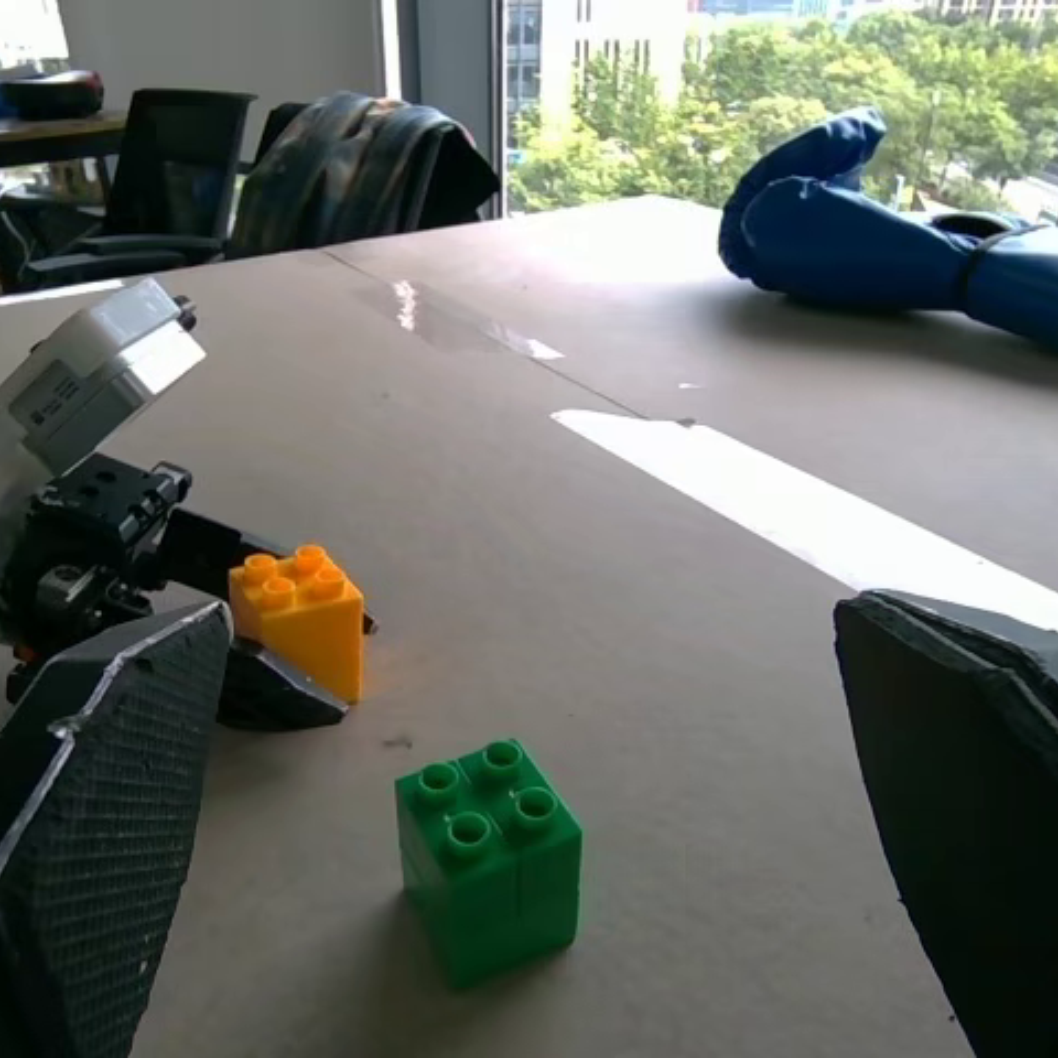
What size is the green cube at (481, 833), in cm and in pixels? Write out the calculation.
Physical size ≈ 4.7 cm
Endpoints: (452, 760), (533, 960)
Apparent size = √((533 − 452)² + (960 − 760)²) = 216 px
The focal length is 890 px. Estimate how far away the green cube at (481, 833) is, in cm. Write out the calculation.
Depth = focal length × physical size / apparent size = 890 × 4.7 / 216 = 19.4 cm
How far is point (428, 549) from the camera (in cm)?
34.1
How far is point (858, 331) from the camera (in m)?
0.545
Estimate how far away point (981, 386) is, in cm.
46.1
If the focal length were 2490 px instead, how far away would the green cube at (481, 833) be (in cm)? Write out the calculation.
Depth = focal length × physical size / apparent size = 2490 × 4.7 / 216 = 54.2 cm
